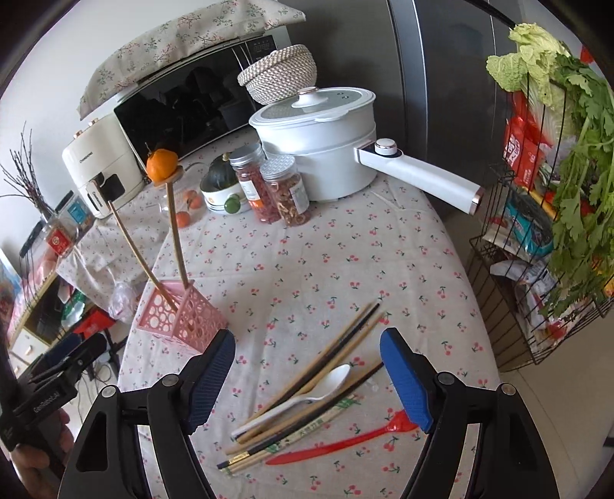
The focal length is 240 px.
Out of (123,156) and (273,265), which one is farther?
(123,156)

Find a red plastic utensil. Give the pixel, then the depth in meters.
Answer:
(345, 445), 0.199 meters

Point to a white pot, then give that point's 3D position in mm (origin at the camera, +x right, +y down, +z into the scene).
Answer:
(319, 154), at (16, -183, 340)

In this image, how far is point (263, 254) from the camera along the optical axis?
0.397m

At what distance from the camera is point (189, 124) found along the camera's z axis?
469 millimetres

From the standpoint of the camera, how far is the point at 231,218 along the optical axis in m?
0.481

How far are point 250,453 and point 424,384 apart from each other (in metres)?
0.245

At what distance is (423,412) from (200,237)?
506 millimetres

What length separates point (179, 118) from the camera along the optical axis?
0.440 m

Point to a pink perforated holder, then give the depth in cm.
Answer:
(192, 319), 25.8 cm

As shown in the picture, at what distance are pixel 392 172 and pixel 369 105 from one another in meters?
0.126

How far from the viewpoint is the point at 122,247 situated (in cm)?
58.5

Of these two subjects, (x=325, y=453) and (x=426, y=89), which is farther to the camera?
(x=426, y=89)

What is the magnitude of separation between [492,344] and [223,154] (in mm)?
737

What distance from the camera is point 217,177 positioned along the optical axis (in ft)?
1.438

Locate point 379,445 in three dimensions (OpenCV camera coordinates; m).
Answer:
(0.073, 0.183, 0.190)

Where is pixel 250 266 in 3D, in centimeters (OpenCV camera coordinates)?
(-9.9, -0.7, 38.8)

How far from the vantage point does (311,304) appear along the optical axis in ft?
1.051

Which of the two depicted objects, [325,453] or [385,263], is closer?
[325,453]

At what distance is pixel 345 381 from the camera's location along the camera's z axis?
0.805 ft

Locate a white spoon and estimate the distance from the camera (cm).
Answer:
(319, 388), 24.7 cm
